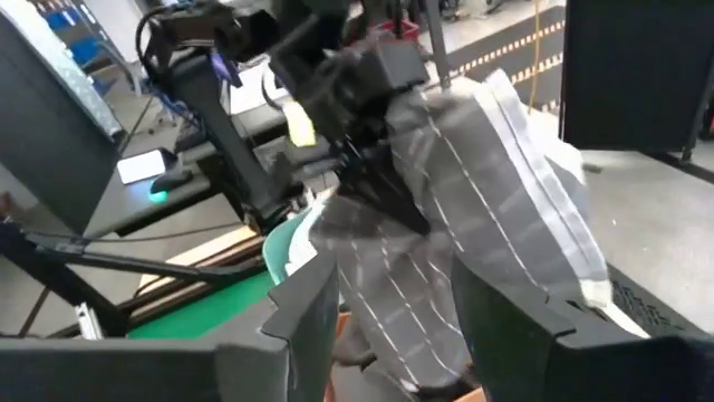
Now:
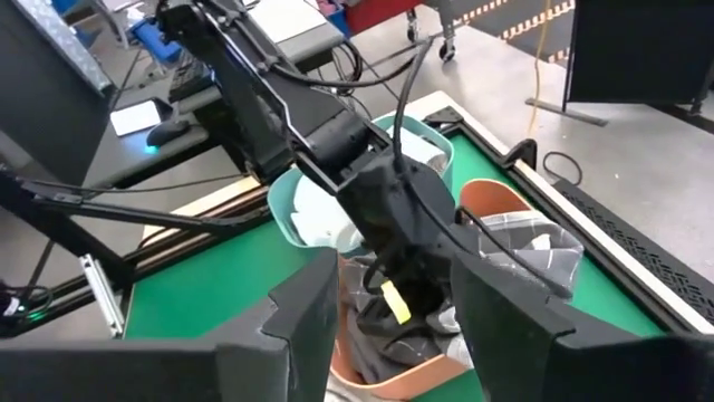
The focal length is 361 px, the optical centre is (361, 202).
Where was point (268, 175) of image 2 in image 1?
[266, 223]
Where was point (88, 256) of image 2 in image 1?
[83, 305]
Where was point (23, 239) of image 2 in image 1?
[21, 282]
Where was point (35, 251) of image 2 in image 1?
[29, 299]
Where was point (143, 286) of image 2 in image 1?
[136, 335]
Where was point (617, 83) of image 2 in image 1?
[608, 132]
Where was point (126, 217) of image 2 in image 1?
[123, 266]
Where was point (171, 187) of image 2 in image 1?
[170, 235]
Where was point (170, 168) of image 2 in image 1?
[172, 214]
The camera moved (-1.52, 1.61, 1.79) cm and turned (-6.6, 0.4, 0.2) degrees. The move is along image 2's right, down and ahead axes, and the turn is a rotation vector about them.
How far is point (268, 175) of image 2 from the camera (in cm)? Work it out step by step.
In image 1: (266, 223)
Lens distortion: small
Corrected for the turn = (266, 223) rotated by (6.6, -0.4, -0.2) degrees = (263, 182)
Parallax in y = 182 - 175 = 7 px, too small to triangulate
Depth by eye: about 64.8 cm
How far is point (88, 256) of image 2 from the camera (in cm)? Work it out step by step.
In image 1: (83, 305)
Lens distortion: small
Corrected for the turn = (83, 305) rotated by (6.6, -0.4, -0.2) degrees = (86, 263)
Parallax in y = 263 - 256 = 7 px, too small to triangulate
Depth by eye: about 63.6 cm
